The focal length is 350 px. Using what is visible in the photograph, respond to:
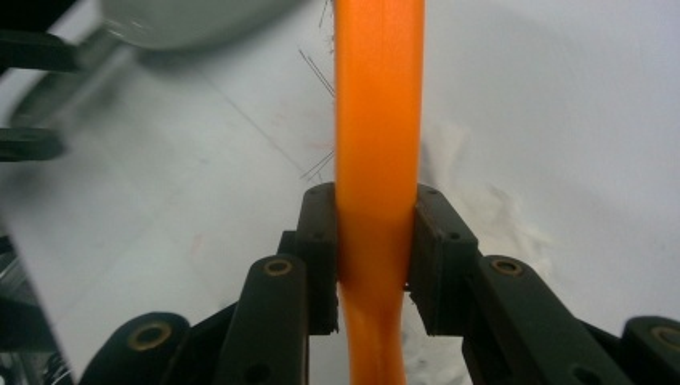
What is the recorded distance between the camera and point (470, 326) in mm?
75

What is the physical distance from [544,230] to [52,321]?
316 millimetres

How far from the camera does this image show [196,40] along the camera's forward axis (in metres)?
0.245

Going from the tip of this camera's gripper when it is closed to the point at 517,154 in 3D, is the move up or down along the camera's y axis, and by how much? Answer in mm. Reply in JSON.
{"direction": "up", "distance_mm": 26}

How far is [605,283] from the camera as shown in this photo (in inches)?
6.09

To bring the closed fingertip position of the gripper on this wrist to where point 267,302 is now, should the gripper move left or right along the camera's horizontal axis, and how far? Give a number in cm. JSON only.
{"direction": "left", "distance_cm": 2.1}

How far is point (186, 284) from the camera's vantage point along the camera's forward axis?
219 mm

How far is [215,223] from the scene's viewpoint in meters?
0.225

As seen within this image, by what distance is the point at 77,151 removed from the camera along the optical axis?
27.9cm

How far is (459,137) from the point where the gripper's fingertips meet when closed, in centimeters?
10.5

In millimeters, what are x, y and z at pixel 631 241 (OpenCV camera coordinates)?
(131, 22, 156)

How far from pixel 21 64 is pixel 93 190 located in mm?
92

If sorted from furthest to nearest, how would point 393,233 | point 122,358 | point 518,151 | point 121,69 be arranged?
point 121,69, point 518,151, point 393,233, point 122,358

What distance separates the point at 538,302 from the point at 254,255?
0.175 meters

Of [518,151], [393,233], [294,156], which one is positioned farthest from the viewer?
[294,156]

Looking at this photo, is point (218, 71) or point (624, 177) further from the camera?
point (218, 71)

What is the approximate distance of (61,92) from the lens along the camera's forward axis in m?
0.252

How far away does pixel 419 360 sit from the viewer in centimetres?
16.7

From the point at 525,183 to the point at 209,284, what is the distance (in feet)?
0.618

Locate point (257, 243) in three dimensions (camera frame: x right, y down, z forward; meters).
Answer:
(-0.050, 0.031, 0.213)

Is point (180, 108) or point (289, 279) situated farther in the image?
point (180, 108)

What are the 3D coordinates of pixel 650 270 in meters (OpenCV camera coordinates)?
(0.135, 0.034, 0.151)

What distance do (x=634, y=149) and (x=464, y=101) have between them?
0.083 meters

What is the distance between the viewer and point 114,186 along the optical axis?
25.9 centimetres

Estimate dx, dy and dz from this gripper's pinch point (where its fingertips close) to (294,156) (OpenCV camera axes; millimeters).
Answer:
(-38, -29, 110)

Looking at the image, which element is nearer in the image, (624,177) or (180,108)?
(624,177)

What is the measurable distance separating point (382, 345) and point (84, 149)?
11.51 inches
